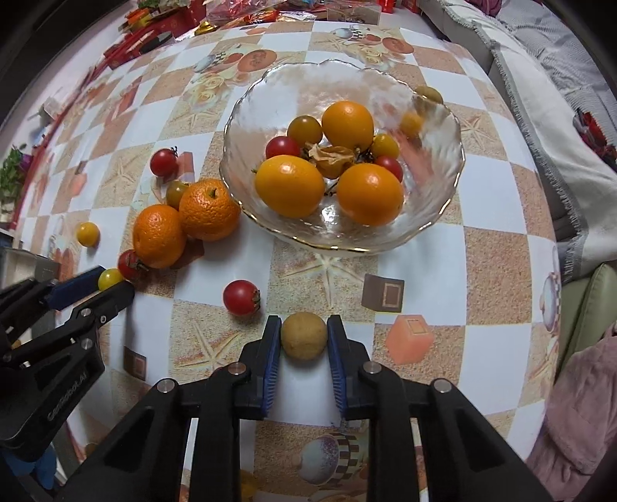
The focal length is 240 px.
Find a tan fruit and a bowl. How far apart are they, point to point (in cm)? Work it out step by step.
Tan fruit: at (304, 336), depth ~ 10.8 cm
Bowl: at (247, 128), depth ~ 11.7 cm
Difference in the image plane ~ 11.6 cm
Depth difference = 11.7 - 10.8 = 0.9 cm
Straight-line distance = sqrt(difference in the image plane**2 + depth difference**2) = sqrt(11.6**2 + 0.9**2) = 11.6 cm
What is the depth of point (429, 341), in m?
0.122
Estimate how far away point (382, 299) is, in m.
0.129
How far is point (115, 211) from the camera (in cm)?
15.4
